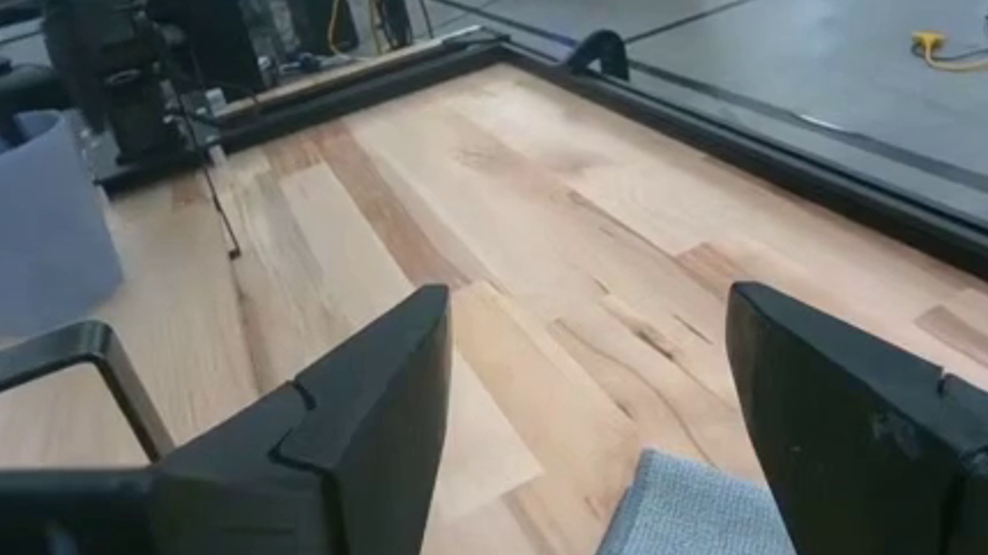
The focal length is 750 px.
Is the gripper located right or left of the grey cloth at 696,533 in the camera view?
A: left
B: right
A
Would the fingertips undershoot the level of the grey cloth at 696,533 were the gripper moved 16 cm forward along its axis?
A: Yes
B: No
B
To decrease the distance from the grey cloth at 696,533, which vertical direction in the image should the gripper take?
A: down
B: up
A
